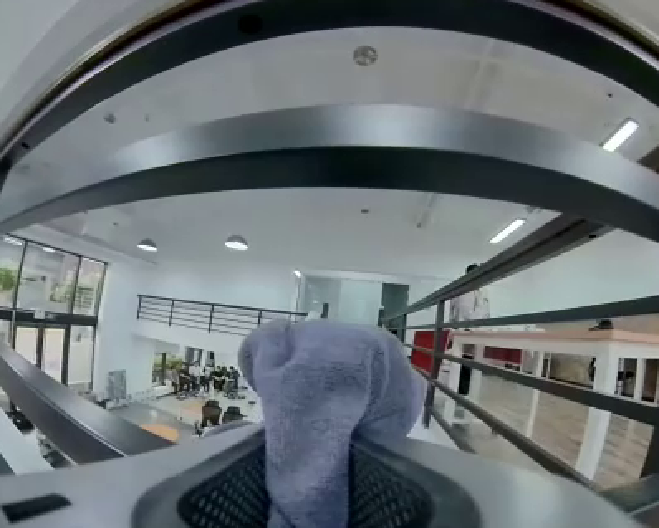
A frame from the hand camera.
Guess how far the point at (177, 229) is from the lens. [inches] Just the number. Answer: 281.2
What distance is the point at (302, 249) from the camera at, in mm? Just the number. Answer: 6827
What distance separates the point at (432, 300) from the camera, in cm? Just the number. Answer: 187.7
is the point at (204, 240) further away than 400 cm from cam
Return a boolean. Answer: True
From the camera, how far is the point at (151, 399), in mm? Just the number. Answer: 6986
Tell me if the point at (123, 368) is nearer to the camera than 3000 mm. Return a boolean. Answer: False
